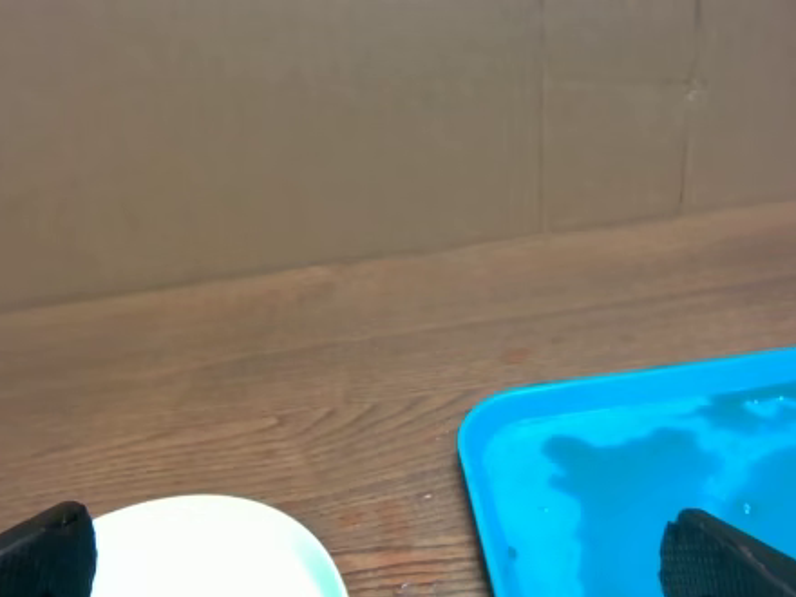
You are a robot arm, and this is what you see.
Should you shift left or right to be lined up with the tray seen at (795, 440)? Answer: Right.
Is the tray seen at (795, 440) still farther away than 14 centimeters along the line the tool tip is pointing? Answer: Yes.
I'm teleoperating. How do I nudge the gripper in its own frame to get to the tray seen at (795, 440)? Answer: Right: 22.5 centimeters; down: 12.2 centimeters; forward: 18.7 centimeters.
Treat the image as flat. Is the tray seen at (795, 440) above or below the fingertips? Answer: Above.
